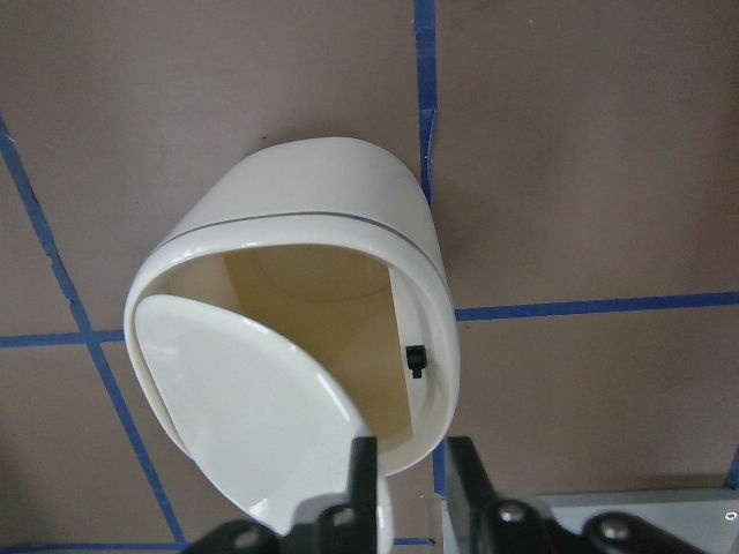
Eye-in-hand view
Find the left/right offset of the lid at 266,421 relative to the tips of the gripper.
Roughly 2.2 in left.
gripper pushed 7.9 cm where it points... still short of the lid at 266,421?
No
